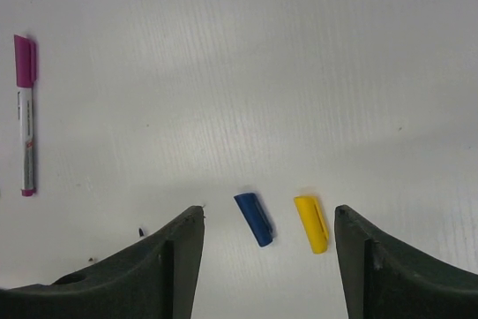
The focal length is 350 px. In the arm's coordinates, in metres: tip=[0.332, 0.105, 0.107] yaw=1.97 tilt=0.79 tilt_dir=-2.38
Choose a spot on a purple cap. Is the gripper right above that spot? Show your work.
Purple cap: pixel (25, 47)
Going straight down, the gripper lands at: (315, 178)
Offset right in the image ≈ -0.242 m
Offset up in the image ≈ 0.100 m
Image right, in the arm's axes = (cos(yaw), sin(yaw)) = (cos(1.97), sin(1.97)) = (-0.389, 0.921)
Image up, in the arm's axes = (-sin(yaw), cos(yaw)) = (-0.921, -0.389)
Move = offset right × image right + offset up × image up = -0.242 × (-0.389, 0.921) + 0.100 × (-0.921, -0.389) = (0.002, -0.262) m
Target = tip + move = (0.332, 0.105) + (0.002, -0.262) = (0.334, -0.157) m
Distance to move = √(0.002² + (-0.262)²) = 0.262 m
Lined up (within 0.02 m)? 0.262 ≥ 0.02, so no
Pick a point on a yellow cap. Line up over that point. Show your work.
Yellow cap: pixel (307, 204)
Going straight down, the gripper lands at: (315, 178)
Offset right in the image ≈ -0.004 m
Offset up in the image ≈ -0.017 m
Image right, in the arm's axes = (cos(yaw), sin(yaw)) = (cos(1.97), sin(1.97)) = (-0.389, 0.921)
Image up, in the arm's axes = (-sin(yaw), cos(yaw)) = (-0.921, -0.389)
Move = offset right × image right + offset up × image up = -0.004 × (-0.389, 0.921) + (-0.017) × (-0.921, -0.389) = (0.017, 0.003) m
Target = tip + move = (0.332, 0.105) + (0.017, 0.003) = (0.349, 0.108) m
Distance to move = √(0.017² + 0.003²) = 0.017 m
Already lined up (within 0.02 m)? 0.017 < 0.02, so yes
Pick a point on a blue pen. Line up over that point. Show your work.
Blue pen: pixel (249, 202)
Going straight down, the gripper lands at: (315, 178)
Offset right in the image ≈ -0.046 m
Offset up in the image ≈ -0.019 m
Image right, in the arm's axes = (cos(yaw), sin(yaw)) = (cos(1.97), sin(1.97)) = (-0.389, 0.921)
Image up, in the arm's axes = (-sin(yaw), cos(yaw)) = (-0.921, -0.389)
Move = offset right × image right + offset up × image up = -0.046 × (-0.389, 0.921) + (-0.019) × (-0.921, -0.389) = (0.035, -0.035) m
Target = tip + move = (0.332, 0.105) + (0.035, -0.035) = (0.367, 0.070) m
Distance to move = √(0.035² + (-0.035)²) = 0.049 m
Already lined up (within 0.02 m)? 0.049 ≥ 0.02, so no
